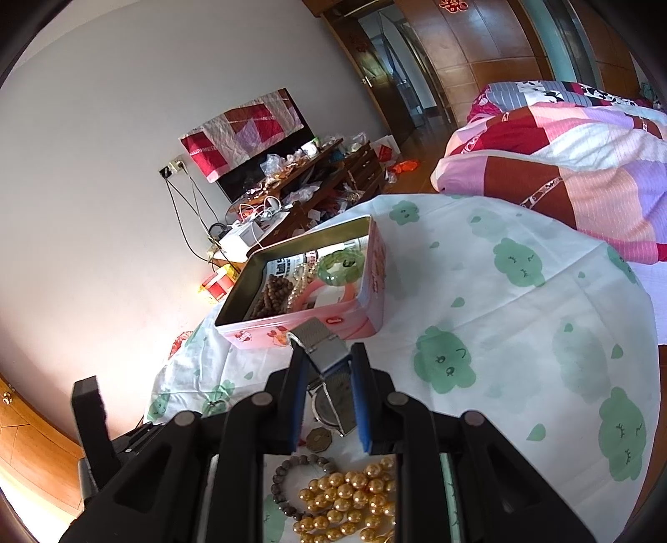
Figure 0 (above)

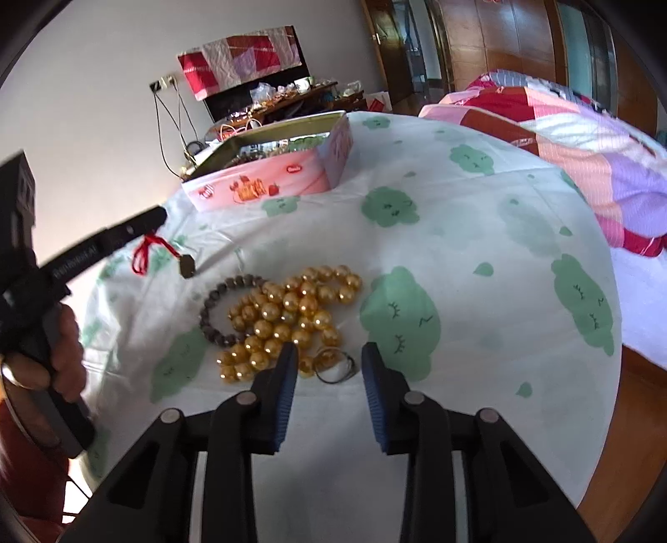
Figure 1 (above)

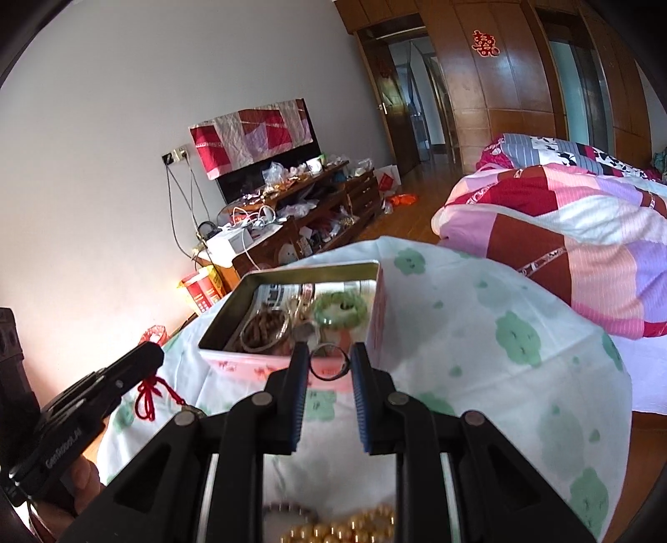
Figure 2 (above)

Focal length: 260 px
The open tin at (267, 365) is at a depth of 232 mm.
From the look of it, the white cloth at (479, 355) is 200 mm from the camera.
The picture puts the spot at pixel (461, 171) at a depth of 2698 mm.
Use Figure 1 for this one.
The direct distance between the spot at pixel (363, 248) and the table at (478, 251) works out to 80 mm.
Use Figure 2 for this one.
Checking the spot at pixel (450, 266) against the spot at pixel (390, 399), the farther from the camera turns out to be the spot at pixel (450, 266).
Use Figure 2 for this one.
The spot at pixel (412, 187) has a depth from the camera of 2540 mm.
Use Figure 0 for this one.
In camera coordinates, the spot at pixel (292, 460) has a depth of 169 mm.
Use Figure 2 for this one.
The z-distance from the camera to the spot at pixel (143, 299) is 1232 mm.
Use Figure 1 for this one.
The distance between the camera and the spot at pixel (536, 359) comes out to 88 mm.
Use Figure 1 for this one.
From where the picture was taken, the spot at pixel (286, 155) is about 221 mm away.
